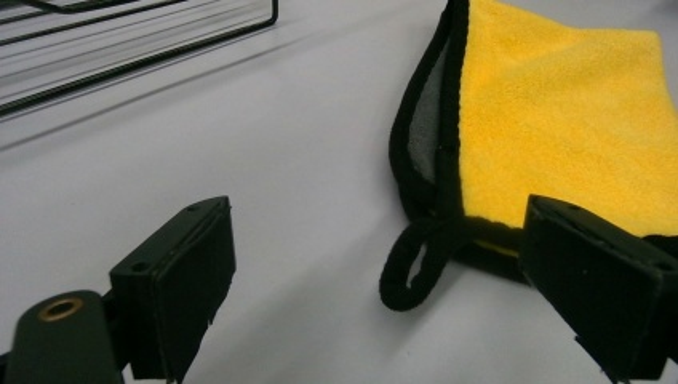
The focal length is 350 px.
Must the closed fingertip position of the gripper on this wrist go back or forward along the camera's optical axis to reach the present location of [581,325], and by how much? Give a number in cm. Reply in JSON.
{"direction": "back", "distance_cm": 3.9}

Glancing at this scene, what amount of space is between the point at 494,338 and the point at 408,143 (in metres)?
0.094

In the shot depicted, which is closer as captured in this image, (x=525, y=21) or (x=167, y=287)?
(x=167, y=287)

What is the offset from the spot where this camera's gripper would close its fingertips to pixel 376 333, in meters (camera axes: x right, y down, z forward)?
(0.005, 0.047, 0.019)

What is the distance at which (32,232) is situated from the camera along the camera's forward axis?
143mm

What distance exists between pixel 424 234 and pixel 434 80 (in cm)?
10.2

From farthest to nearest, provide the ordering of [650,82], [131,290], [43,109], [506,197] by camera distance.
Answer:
[650,82]
[43,109]
[506,197]
[131,290]

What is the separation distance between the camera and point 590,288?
71 millimetres

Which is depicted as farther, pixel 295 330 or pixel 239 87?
pixel 239 87

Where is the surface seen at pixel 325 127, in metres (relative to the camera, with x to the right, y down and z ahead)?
(-0.008, -0.036, 0.195)

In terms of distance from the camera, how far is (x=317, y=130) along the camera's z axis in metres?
0.193

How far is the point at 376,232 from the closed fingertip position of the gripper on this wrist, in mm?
47

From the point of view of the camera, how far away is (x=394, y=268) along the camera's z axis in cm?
13.6

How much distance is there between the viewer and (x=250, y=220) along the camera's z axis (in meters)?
0.156

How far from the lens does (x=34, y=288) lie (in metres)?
0.130

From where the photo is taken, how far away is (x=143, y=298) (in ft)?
0.198

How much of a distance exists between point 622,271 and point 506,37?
0.202 meters

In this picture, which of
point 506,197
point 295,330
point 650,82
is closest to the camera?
point 295,330

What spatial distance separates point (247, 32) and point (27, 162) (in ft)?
0.494

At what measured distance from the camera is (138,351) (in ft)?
0.205

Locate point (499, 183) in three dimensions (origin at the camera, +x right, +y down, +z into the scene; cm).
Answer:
(7.8, -0.4, 16.8)

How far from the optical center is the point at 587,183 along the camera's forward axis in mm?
171

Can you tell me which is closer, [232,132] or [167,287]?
[167,287]

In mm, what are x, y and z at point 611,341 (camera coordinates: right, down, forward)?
(53, 29, 68)

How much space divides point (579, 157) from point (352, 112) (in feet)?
0.402

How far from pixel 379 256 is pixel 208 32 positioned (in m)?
0.195

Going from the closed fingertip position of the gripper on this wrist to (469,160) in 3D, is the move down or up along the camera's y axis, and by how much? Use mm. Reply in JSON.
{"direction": "up", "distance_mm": 23}
